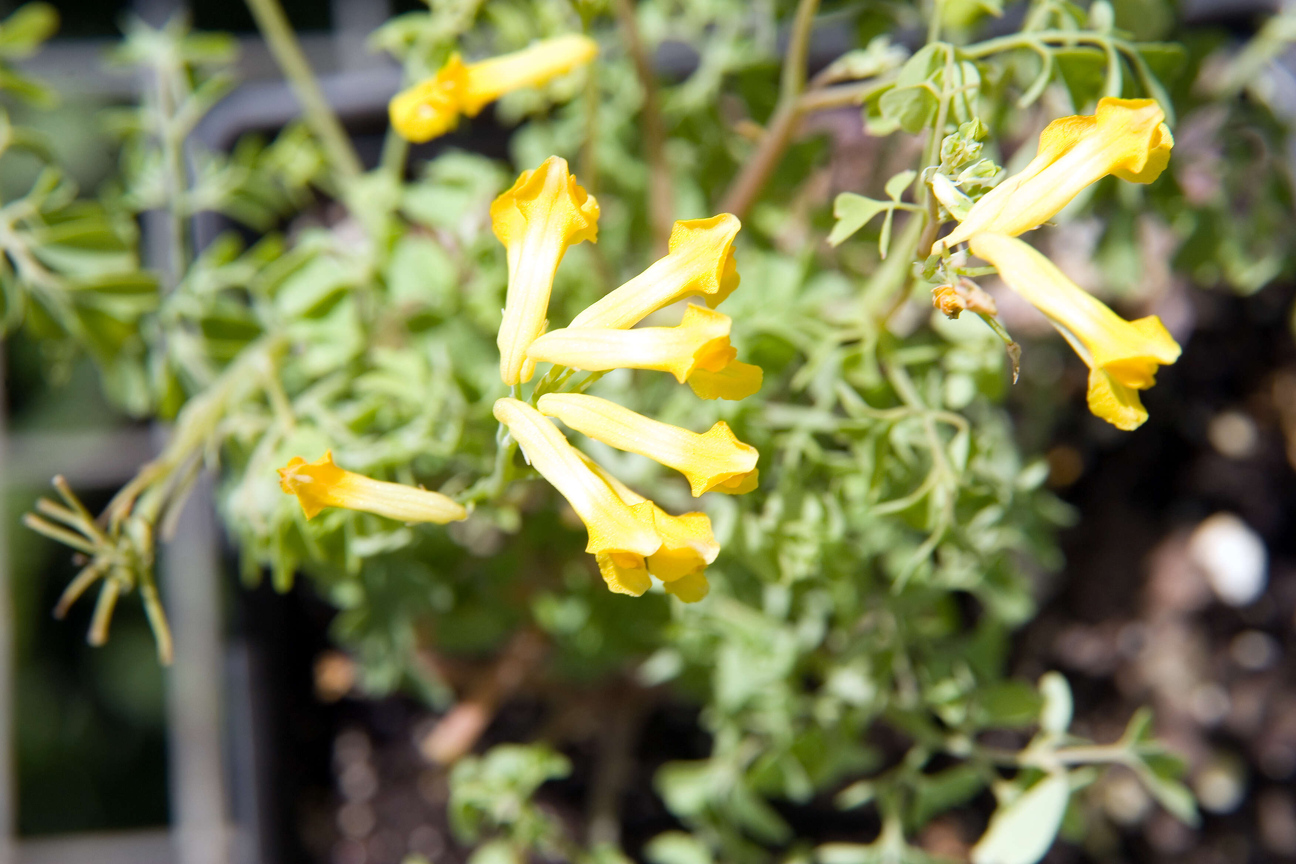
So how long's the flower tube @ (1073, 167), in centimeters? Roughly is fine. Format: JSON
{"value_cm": 2}
